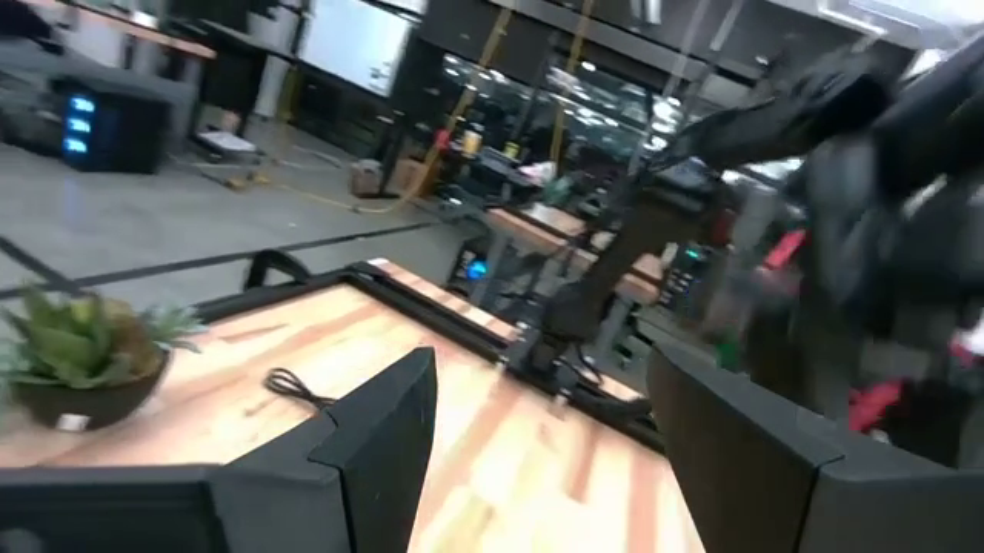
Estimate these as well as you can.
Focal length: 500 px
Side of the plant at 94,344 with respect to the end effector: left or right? Left.
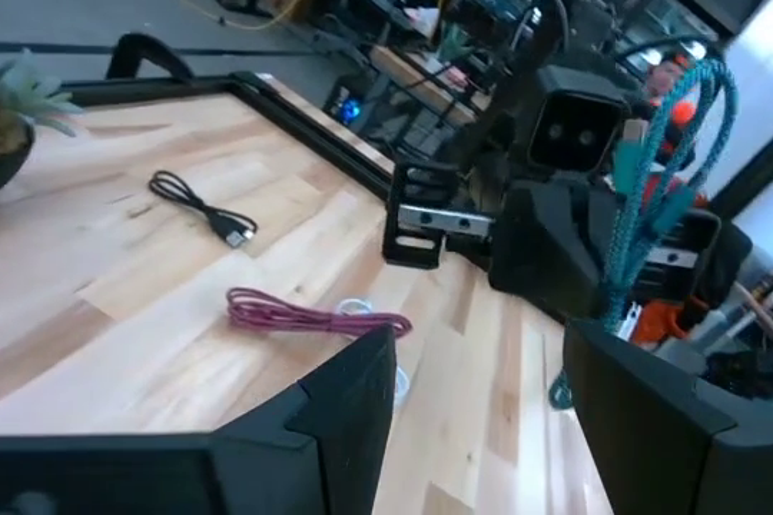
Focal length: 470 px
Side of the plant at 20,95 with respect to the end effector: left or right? Left.
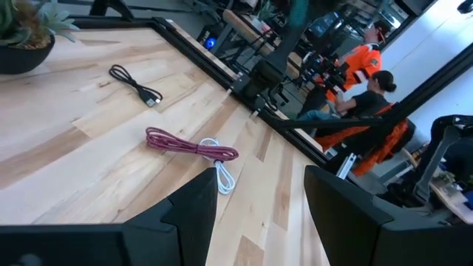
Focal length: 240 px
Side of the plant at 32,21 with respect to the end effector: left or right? Left.
